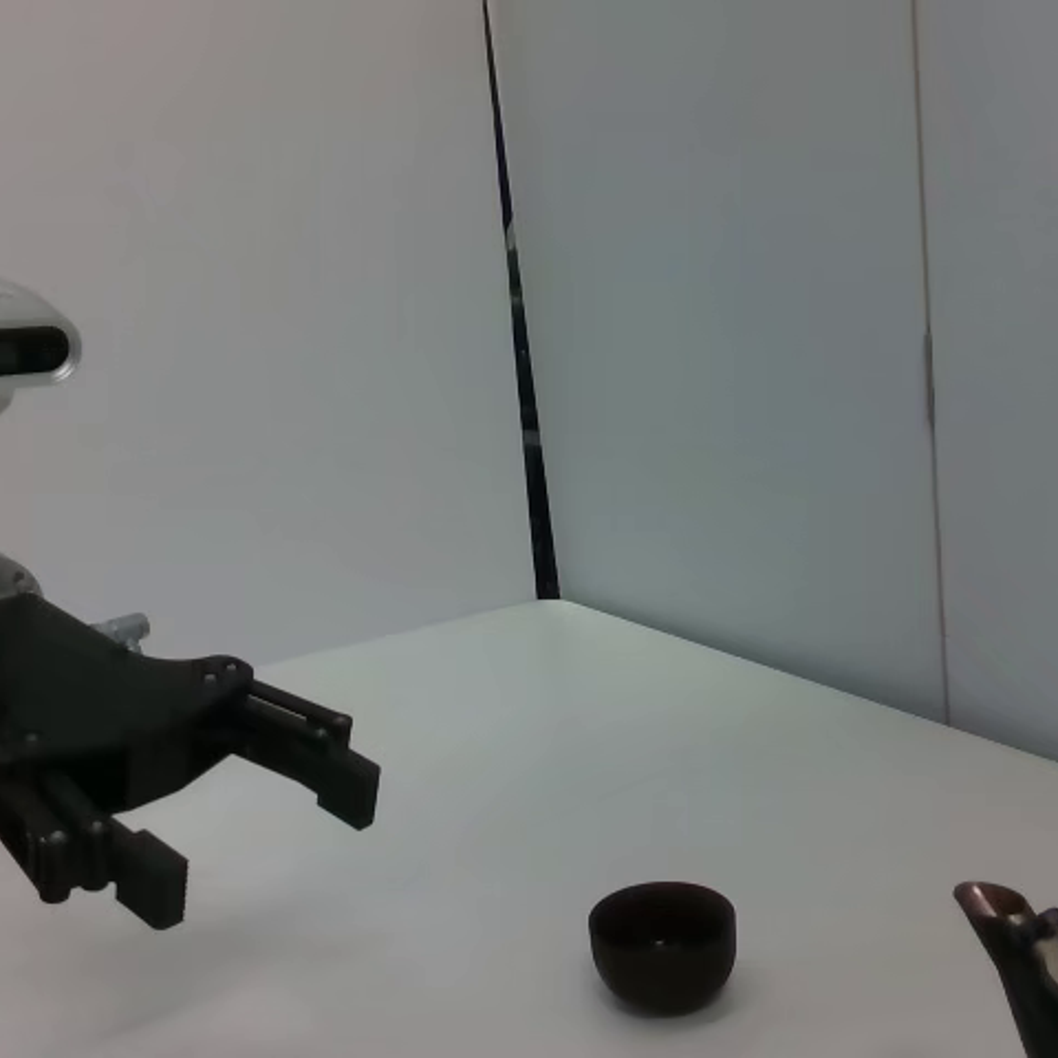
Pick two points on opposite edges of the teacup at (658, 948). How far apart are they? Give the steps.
Physical size ≈ 4.8 cm
Edge pixels: (591, 948), (735, 948)
Size in the image = 735 − 591 = 144 px
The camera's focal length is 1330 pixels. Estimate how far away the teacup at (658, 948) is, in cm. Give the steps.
Distance from the camera = focal length × physical size / size in the image = 1330 × 4.8 / 144 = 44.3 cm
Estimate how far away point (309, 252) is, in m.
0.90
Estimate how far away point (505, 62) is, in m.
0.94
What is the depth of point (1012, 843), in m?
0.56
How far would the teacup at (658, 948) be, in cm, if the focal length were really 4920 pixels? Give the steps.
Distance from the camera = focal length × physical size / size in the image = 4920 × 4.8 / 144 = 164.0 cm
